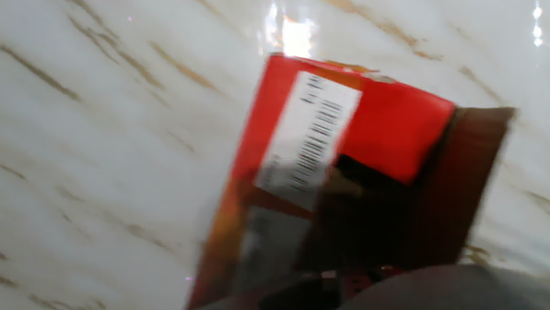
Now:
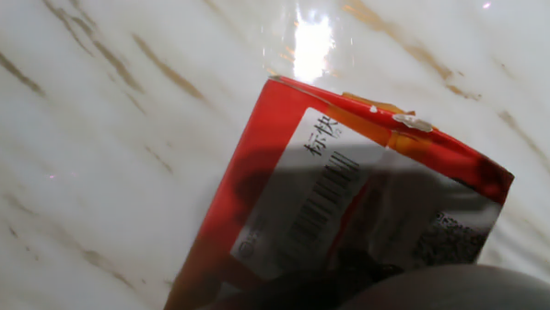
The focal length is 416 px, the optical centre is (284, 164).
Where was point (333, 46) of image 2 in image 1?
[315, 30]
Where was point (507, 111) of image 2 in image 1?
[466, 66]
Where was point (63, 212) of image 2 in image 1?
[107, 196]
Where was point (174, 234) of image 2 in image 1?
[202, 204]
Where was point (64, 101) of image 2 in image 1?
[99, 102]
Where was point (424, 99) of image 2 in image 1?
[396, 65]
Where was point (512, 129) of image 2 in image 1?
[473, 81]
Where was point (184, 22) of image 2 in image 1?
[190, 25]
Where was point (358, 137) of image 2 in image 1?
[340, 87]
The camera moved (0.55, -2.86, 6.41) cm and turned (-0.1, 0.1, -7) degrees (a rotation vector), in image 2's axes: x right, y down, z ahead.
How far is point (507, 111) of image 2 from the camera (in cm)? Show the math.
Match in image 1: (466, 66)
Lens distortion: small
Without the rotation = (466, 66) rotated by (0.1, -0.1, 7) degrees = (476, 88)
Shift in x = 476 - 507 = -31 px
Pixels from centre = 476 - 284 = 192 px
Depth = (focal length * move right - pixels from centre * move ahead) / shift = (416 * 0.55 - 192 * 6.41) / (-31) = (228.8 - 1230.72) / (-31) = -1001.92 / (-31) = 32.3 cm
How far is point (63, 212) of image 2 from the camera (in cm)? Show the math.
Match in image 1: (107, 196)
Lens distortion: small
Without the rotation = (107, 196) rotated by (0.1, -0.1, 7) degrees = (104, 173)
Shift in x = 104 - 63 = 41 px
Pixels from centre = 104 - 284 = -180 px
Depth = (focal length * move right - pixels from centre * move ahead) / shift = (416 * 0.55 - (-180) * 6.41) / 41 = (228.8 - (-1153.8)) / 41 = 1382.6 / 41 = 33.7 cm
